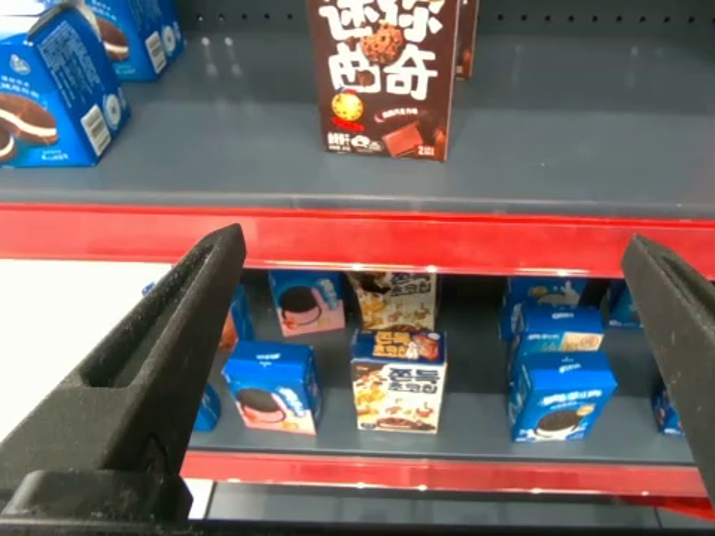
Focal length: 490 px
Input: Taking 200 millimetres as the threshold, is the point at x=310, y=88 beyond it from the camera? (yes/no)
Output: Yes
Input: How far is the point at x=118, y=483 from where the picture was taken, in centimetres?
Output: 6.8 centimetres
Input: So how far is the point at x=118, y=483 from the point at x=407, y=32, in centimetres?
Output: 26.9 centimetres
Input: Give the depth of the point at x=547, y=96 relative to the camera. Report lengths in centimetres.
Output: 40.0 centimetres
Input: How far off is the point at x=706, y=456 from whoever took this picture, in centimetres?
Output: 8.7 centimetres
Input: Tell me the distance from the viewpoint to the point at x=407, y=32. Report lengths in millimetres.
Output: 275 millimetres
